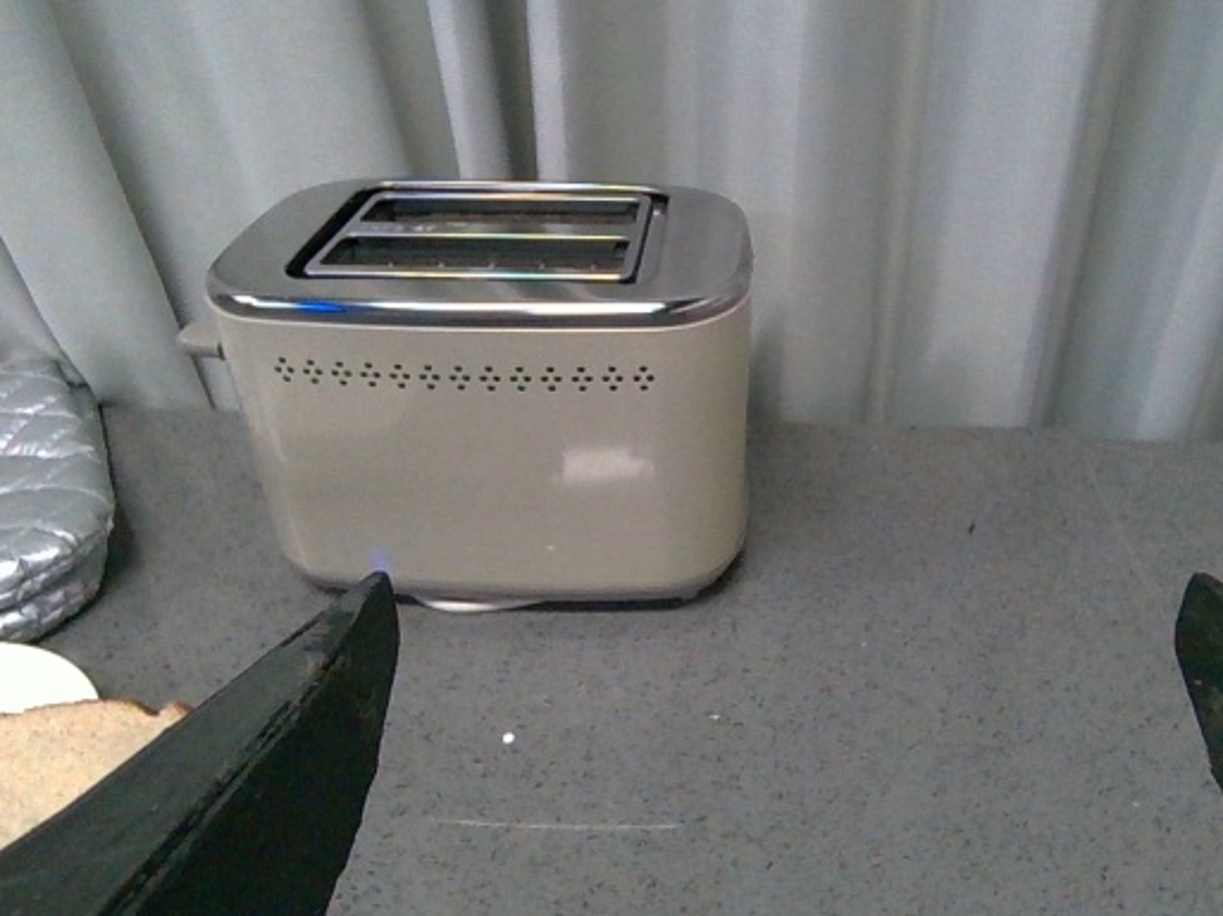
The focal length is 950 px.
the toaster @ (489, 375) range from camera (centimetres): 41.6
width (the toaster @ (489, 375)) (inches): 9.3
